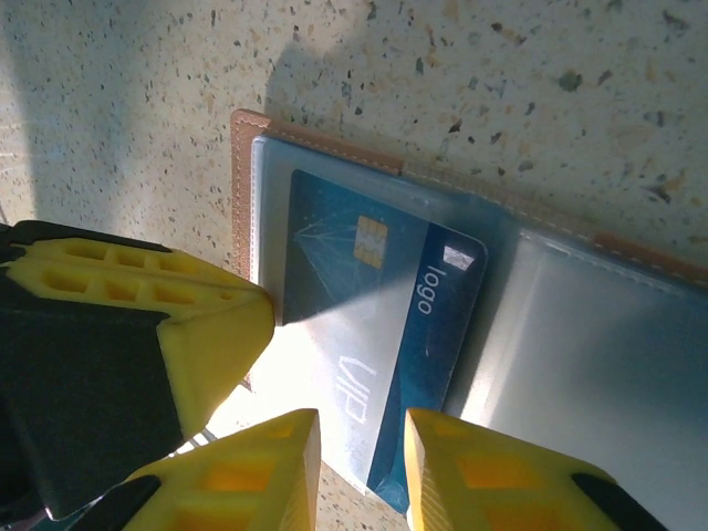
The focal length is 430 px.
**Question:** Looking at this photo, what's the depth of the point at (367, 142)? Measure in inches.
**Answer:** 4.2 inches

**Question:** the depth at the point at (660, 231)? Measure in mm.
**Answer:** 74 millimetres

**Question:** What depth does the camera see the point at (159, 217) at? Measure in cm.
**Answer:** 18.6 centimetres

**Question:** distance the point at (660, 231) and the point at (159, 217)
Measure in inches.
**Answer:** 7.0 inches

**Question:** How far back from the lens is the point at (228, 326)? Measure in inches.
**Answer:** 4.4 inches

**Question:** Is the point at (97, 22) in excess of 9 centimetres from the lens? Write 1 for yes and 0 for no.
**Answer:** 1

